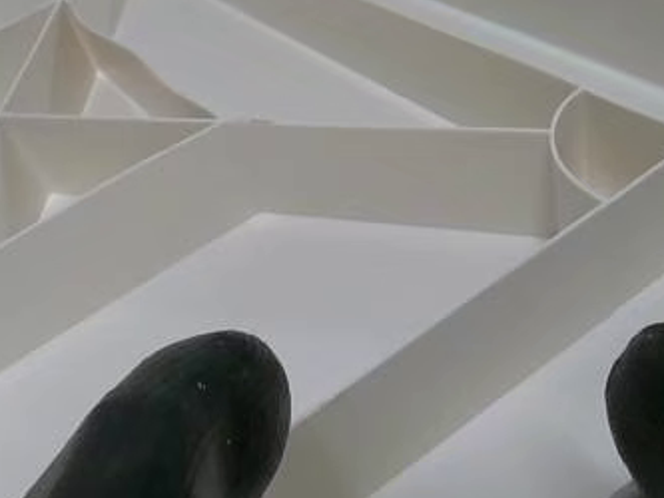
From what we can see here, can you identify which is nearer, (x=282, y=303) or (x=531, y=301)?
(x=531, y=301)

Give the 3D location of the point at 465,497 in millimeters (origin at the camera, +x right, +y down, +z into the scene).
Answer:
(25, 46, 145)

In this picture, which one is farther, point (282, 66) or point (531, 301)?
point (282, 66)

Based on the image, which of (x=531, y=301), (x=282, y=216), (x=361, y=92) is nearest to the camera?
(x=531, y=301)

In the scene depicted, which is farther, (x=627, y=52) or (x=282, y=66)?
(x=282, y=66)

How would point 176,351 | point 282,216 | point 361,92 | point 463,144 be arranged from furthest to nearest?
point 361,92
point 282,216
point 463,144
point 176,351

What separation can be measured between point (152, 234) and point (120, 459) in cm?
16.7

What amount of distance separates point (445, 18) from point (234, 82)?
79 mm

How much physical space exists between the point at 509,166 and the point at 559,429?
2.84 inches

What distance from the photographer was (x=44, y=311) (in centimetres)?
22.1

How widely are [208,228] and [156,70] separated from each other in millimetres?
108

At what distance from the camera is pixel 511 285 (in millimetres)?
157

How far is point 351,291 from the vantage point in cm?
20.6

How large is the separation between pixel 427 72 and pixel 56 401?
0.143 meters

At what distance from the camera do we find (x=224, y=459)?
0.078 metres

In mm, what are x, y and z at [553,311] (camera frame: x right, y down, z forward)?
(45, 13, 161)

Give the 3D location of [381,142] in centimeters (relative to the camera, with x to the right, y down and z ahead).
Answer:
(1.3, -2.7, 21.5)

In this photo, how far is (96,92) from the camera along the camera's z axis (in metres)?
0.312

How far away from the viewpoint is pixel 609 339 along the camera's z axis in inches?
6.38

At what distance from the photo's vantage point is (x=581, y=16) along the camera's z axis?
0.244 meters

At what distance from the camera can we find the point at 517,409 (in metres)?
0.156

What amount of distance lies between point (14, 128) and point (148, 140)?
48mm

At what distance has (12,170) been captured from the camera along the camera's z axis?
0.842ft
